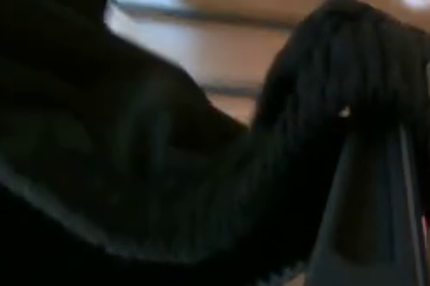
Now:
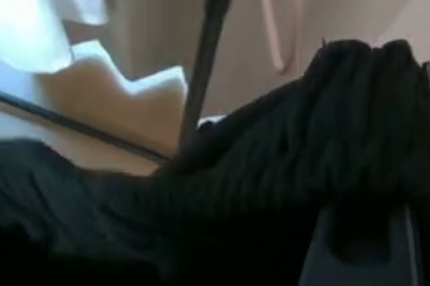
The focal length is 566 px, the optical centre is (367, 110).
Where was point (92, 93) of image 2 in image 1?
out of view
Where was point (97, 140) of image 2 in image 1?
[243, 26]
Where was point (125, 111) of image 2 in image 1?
out of view
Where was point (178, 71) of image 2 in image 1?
out of view
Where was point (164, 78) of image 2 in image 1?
out of view
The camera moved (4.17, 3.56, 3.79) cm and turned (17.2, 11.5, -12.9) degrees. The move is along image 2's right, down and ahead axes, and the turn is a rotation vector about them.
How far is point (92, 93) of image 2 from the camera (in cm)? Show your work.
Match in image 1: out of view, so can't triangulate
Depth ≈ 122.6 cm
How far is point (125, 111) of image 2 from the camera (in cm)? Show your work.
Match in image 1: out of view, so can't triangulate
Depth ≈ 123.6 cm
